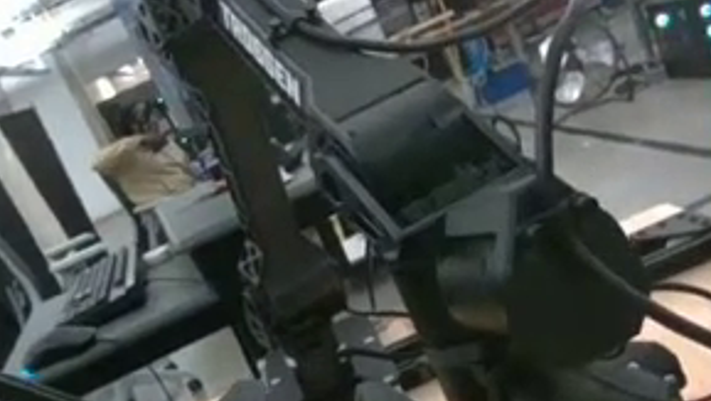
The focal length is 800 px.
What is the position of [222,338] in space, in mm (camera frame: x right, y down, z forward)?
(-197, 203, 1156)

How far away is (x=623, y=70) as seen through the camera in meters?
4.928

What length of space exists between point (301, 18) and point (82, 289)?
3.143ft

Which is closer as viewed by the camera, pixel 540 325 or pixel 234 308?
pixel 540 325

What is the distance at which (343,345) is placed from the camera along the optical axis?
75.9 centimetres

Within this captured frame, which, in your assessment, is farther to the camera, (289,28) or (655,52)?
(655,52)

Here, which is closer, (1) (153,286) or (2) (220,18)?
(2) (220,18)

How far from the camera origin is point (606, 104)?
194.87 inches

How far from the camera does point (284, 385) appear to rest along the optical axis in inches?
30.30

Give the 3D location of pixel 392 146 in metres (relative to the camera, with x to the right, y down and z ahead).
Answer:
(0.016, -0.025, 0.393)

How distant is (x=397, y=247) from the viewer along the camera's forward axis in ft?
1.244

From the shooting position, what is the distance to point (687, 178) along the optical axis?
10.947ft

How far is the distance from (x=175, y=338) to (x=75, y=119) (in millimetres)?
3648

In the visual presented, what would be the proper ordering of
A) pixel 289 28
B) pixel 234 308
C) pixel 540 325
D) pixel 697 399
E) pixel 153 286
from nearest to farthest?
1. pixel 540 325
2. pixel 289 28
3. pixel 697 399
4. pixel 234 308
5. pixel 153 286

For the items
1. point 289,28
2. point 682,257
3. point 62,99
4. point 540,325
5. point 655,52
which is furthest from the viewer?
point 655,52

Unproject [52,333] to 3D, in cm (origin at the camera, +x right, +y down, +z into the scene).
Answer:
(-43.0, 18.8, 107.9)

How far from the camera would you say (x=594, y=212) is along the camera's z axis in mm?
341

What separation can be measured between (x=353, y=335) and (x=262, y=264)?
15.8 cm

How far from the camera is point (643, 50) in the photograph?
191.79 inches

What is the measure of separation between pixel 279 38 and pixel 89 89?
417.3cm

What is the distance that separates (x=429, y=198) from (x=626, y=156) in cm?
371.3

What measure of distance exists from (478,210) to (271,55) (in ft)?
0.533

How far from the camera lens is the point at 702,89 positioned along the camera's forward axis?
4.463 metres
